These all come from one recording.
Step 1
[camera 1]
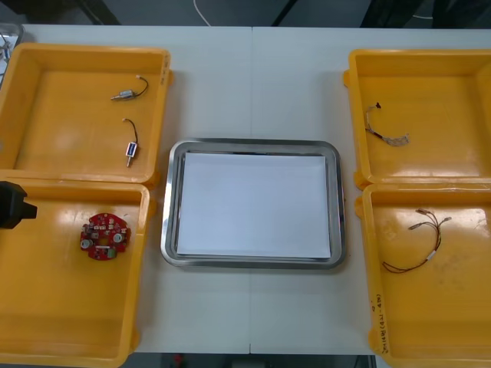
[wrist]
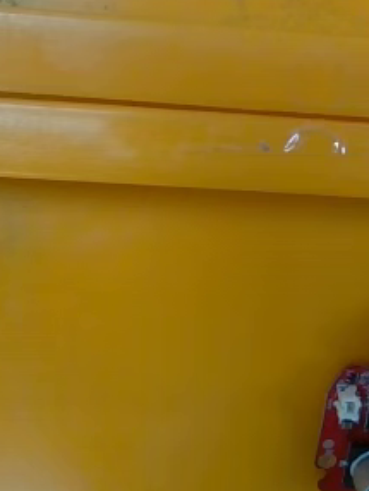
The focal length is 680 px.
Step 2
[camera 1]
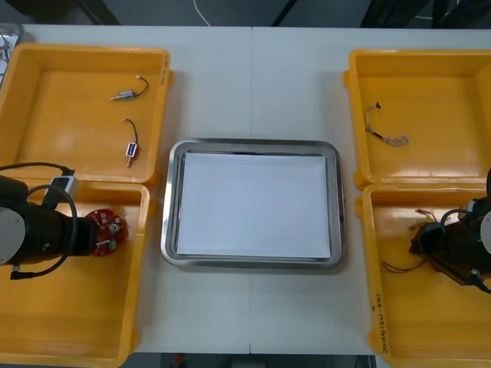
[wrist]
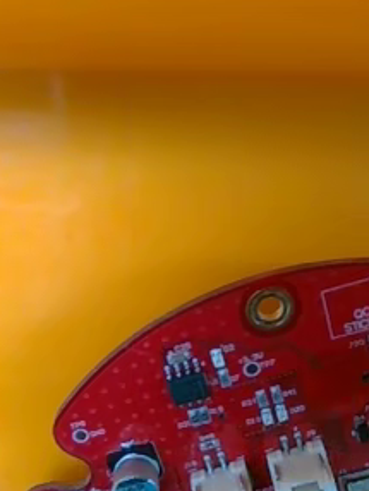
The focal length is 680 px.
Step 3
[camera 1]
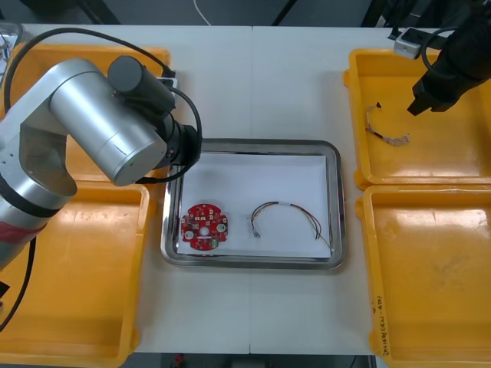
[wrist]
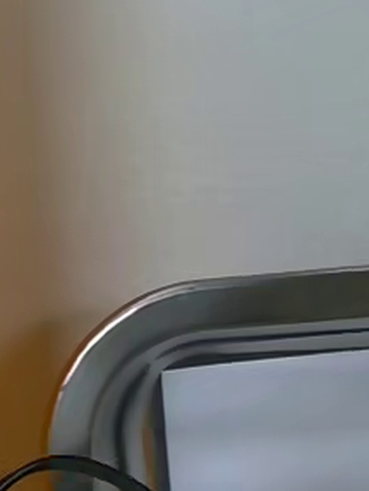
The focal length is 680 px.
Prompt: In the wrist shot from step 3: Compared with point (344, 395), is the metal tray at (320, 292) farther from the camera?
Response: Nope.

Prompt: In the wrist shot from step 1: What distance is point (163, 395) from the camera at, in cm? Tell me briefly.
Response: Depth: 21.3 centimetres.

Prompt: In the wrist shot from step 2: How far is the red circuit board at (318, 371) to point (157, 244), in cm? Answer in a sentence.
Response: They're about 3.0 centimetres apart.

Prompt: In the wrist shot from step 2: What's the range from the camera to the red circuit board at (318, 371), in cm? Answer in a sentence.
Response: The camera is 9.6 centimetres from the red circuit board at (318, 371).

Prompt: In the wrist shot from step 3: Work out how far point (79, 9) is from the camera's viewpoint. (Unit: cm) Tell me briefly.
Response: 18.3 centimetres, roughly.

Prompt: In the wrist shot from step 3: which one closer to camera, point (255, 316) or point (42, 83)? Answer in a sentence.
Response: Pretty sure it's point (255, 316).

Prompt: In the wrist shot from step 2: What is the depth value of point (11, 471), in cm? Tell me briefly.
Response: 10.4 centimetres.

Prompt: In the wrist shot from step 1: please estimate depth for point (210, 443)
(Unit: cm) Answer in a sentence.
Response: I'd estimate 21.8 centimetres.

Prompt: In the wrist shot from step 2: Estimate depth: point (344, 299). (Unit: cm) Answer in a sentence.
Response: I'd estimate 9.5 centimetres.

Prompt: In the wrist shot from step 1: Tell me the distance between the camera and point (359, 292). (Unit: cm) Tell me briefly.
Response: Estimated at 20.9 centimetres.

